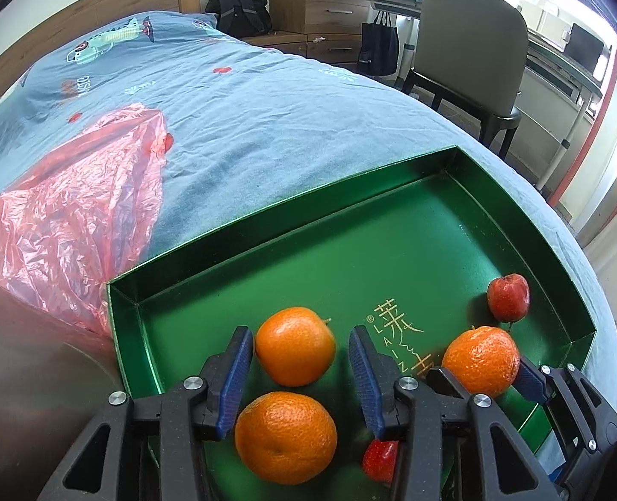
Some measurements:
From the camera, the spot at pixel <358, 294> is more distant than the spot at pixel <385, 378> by 0.078 m.
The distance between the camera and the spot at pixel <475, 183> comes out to 0.201 m.
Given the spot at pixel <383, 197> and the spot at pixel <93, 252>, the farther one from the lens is the spot at pixel <383, 197>.
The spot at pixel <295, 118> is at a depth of 0.274 m.
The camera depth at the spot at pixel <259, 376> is 0.129 m.
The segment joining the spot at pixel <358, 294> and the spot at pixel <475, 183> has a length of 0.159 m.
